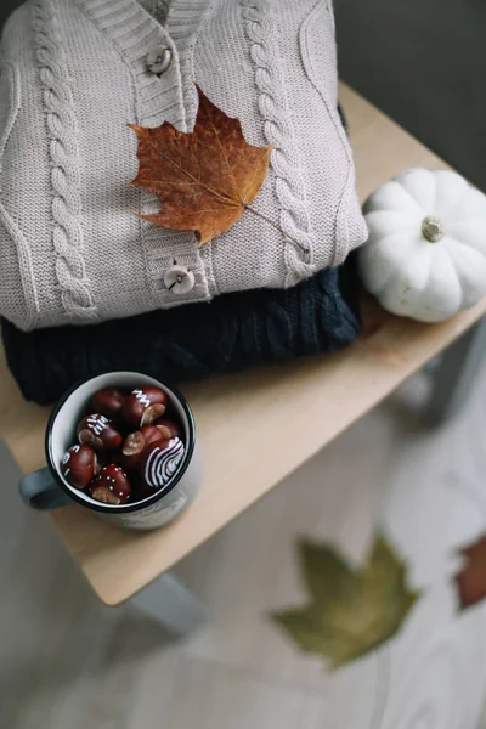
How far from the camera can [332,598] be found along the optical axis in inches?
34.6

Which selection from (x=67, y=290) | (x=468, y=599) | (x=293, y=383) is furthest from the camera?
(x=468, y=599)

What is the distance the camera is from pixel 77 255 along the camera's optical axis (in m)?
0.50

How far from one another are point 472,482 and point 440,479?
0.14 ft

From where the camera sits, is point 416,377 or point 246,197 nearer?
point 246,197

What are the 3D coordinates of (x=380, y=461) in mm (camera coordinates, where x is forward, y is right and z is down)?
(952, 196, 137)

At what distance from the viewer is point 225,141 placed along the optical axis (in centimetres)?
50

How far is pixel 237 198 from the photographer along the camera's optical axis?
1.65 ft

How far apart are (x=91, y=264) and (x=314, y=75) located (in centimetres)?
24

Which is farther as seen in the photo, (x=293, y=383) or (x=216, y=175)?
(x=293, y=383)

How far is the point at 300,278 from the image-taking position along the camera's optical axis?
1.73 ft

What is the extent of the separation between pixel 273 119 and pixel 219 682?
0.69m

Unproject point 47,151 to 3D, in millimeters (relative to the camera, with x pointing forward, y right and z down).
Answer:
(515, -150, -164)

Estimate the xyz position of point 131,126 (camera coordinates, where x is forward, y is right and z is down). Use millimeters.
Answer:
(490, -82, -174)

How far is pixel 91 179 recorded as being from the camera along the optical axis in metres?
0.51

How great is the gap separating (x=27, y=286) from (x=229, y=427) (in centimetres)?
21

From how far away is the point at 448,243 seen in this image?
561mm

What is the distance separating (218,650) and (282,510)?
0.20m

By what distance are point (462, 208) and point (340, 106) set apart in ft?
0.58

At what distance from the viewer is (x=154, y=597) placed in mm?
678

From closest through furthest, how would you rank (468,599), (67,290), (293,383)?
(67,290)
(293,383)
(468,599)

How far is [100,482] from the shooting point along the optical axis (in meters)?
0.49

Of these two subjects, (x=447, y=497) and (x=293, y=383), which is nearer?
(x=293, y=383)
